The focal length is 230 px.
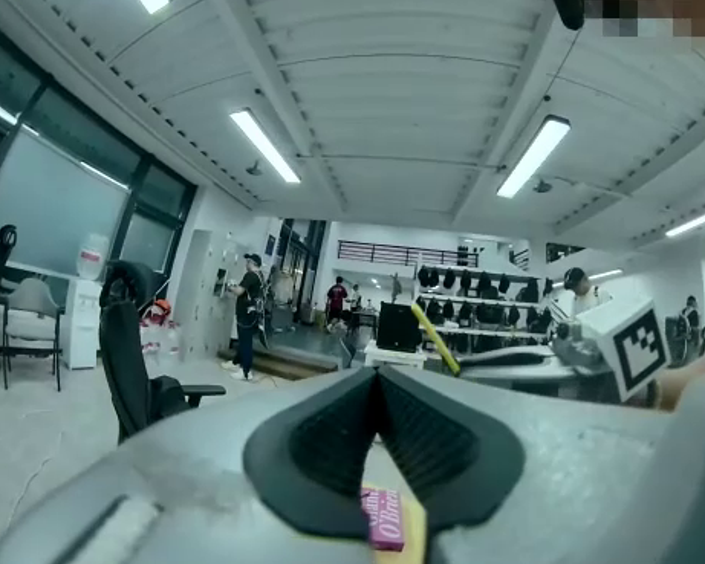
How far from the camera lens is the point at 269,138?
1.85 meters

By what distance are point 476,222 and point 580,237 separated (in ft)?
6.39

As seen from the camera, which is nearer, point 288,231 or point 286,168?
point 286,168

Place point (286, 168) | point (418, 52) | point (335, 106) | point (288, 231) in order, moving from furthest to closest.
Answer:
point (288, 231)
point (286, 168)
point (335, 106)
point (418, 52)

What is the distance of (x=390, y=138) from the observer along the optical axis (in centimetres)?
206.2

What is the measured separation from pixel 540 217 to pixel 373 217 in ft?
9.19

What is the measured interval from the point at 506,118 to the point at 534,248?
8.640 feet

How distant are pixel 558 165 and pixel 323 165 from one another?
278.6 centimetres

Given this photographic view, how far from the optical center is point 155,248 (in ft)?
9.20

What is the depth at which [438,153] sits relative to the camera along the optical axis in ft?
7.05

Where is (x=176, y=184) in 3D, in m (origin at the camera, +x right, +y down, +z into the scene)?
(-2.731, -1.408, 2.896)

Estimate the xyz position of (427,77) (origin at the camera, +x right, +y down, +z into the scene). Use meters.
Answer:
(0.548, -1.520, 1.269)

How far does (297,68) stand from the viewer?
1354 millimetres

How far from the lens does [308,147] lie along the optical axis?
219.3 cm

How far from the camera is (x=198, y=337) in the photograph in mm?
2966

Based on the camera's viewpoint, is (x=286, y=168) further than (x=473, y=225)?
No

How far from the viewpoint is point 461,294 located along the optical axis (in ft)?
9.63
